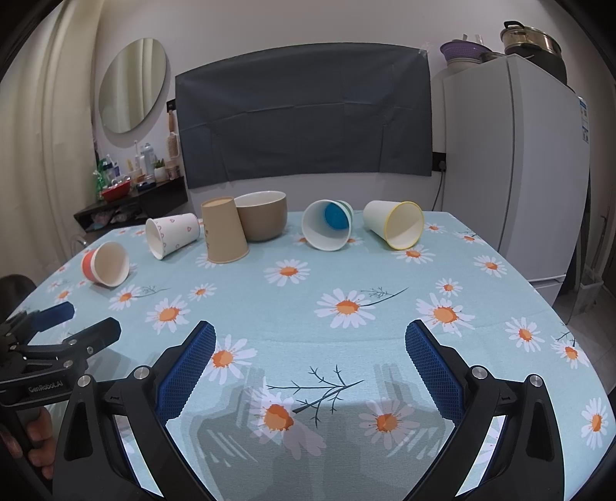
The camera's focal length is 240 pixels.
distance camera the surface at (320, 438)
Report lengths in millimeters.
Approximately 120 millimeters.
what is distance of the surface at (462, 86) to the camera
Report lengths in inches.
Approximately 22.7 inches.
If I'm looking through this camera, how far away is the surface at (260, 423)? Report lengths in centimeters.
Approximately 13.1 centimeters.
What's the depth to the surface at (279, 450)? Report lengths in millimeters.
Approximately 113 millimeters.
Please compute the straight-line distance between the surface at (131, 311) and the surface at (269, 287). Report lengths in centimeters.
Approximately 19.0 centimeters.
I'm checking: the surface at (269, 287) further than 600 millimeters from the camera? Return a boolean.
False
